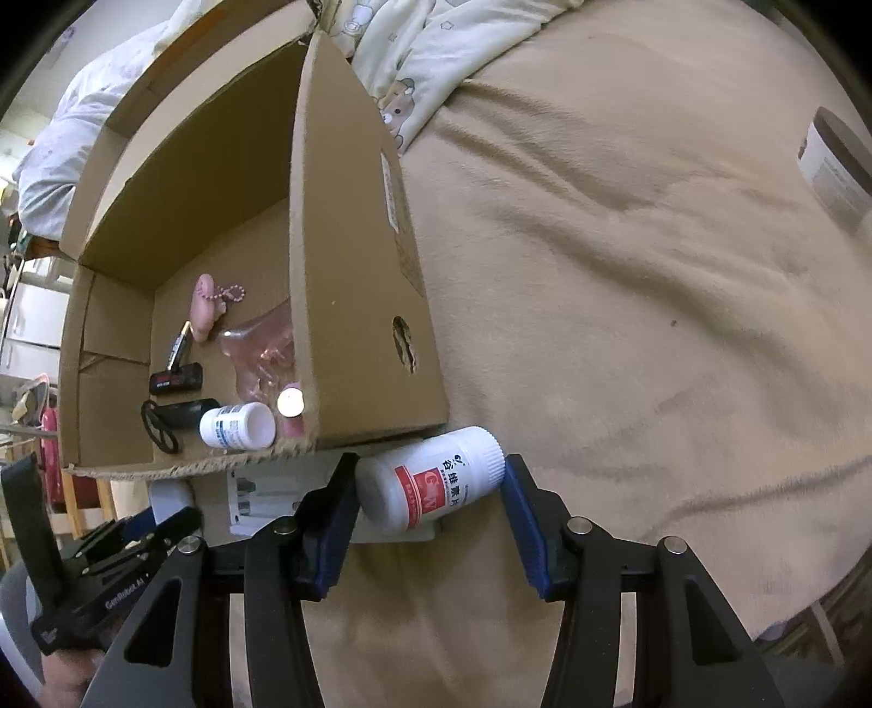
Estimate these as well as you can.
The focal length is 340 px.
Width of the white bottle near (410, 485) please.
A: 0.4 centimetres
B: 1.3 centimetres
C: 2.5 centimetres
D: 0.7 centimetres
C
Which has more distance from the camera: the box near (261, 175) or the white bottle near (410, 485)?
A: the white bottle
B: the box
B
